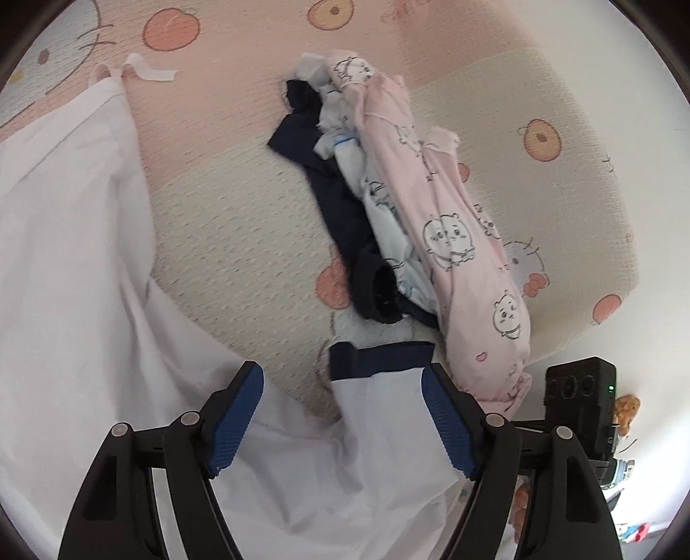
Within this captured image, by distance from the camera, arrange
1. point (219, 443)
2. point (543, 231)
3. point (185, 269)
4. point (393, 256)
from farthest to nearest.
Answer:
point (543, 231) > point (393, 256) > point (185, 269) > point (219, 443)

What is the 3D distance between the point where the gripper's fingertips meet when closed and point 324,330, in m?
0.04

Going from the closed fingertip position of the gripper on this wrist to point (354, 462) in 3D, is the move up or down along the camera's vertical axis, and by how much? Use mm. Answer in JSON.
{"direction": "down", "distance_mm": 76}

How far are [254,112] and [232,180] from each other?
0.257ft

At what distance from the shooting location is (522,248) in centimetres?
33.8

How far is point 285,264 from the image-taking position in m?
0.16

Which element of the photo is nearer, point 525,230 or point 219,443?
point 219,443

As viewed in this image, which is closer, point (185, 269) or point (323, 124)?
point (185, 269)

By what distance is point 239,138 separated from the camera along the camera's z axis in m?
0.17

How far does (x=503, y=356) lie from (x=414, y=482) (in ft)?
0.43

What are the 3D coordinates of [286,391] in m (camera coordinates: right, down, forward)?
(-0.031, 0.059, 0.145)

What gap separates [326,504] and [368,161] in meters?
0.24

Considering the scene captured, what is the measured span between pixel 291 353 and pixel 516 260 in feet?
1.25

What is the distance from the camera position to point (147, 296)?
106mm

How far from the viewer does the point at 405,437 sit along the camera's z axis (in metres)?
0.17

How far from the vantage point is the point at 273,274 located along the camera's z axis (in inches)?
6.26

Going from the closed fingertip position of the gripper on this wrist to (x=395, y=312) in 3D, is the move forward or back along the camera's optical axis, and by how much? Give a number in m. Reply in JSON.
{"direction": "forward", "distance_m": 0.052}

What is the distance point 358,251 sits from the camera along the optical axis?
17.9 cm

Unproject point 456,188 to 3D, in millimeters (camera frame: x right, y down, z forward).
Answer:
(100, -89, 201)

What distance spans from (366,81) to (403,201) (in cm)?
10.5

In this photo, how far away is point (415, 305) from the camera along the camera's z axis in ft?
0.65

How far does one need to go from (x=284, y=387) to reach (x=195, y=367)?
0.176ft

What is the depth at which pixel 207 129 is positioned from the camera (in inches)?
5.96

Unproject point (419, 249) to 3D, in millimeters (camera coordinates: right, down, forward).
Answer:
(57, -30, 184)

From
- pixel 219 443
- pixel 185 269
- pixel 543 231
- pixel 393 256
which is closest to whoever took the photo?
pixel 219 443

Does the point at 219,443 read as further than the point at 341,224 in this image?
No

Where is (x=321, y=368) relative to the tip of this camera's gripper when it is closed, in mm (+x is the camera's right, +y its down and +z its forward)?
(-11, 14, 31)
